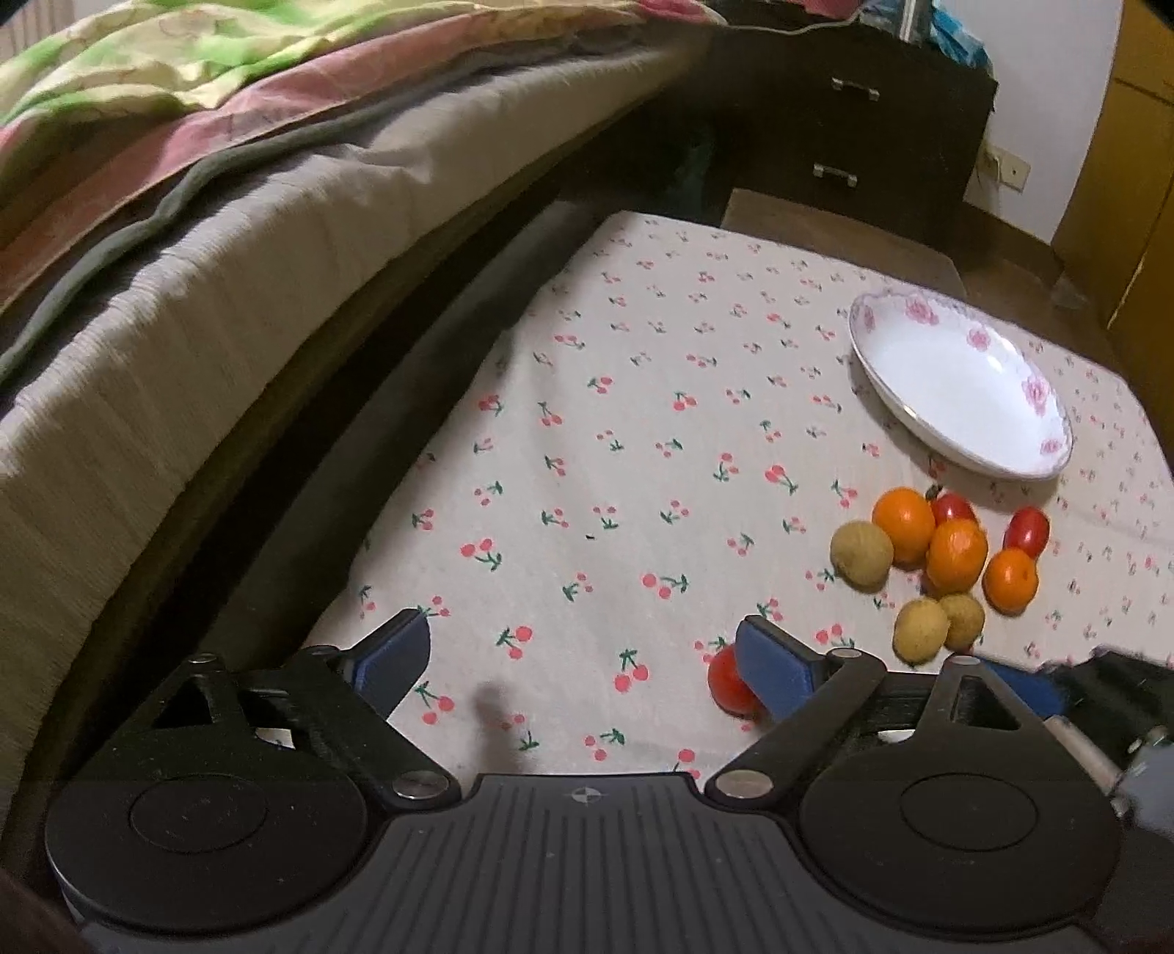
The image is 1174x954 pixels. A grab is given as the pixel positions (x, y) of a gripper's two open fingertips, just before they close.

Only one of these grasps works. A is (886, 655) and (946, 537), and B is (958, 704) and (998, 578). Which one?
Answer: A

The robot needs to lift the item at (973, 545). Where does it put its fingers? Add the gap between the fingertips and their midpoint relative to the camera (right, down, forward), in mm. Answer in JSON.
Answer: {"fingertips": [[866, 596], [993, 602]], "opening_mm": 84, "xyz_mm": [166, 49, 219]}

